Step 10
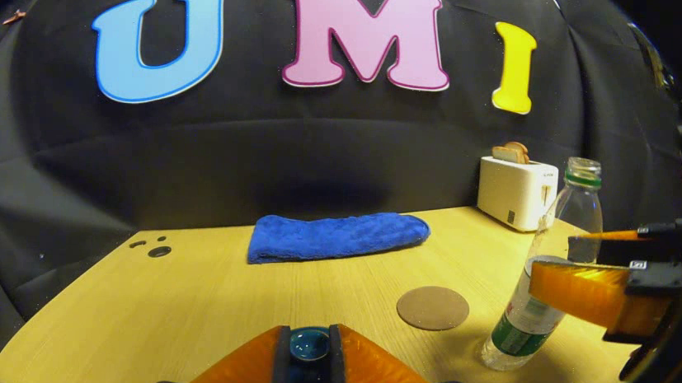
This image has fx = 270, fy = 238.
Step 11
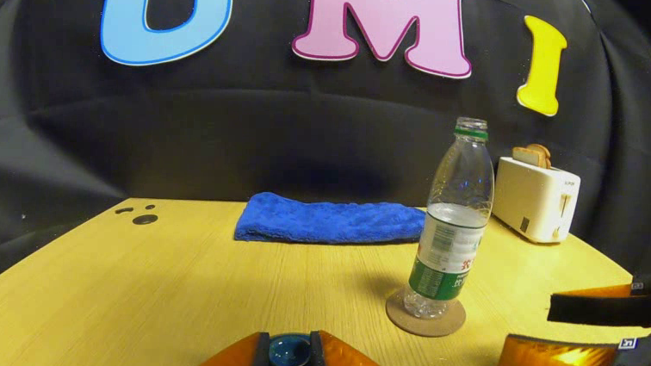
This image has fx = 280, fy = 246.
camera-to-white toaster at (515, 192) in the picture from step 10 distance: 50 centimetres
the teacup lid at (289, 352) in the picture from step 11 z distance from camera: 11 centimetres
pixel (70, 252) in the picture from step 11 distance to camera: 30 centimetres
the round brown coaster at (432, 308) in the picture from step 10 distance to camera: 29 centimetres
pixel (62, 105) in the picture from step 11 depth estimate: 40 centimetres
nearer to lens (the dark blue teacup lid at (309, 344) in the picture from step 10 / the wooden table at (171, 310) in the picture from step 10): the dark blue teacup lid
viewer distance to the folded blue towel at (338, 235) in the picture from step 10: 51 centimetres
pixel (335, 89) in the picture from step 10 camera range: 50 centimetres
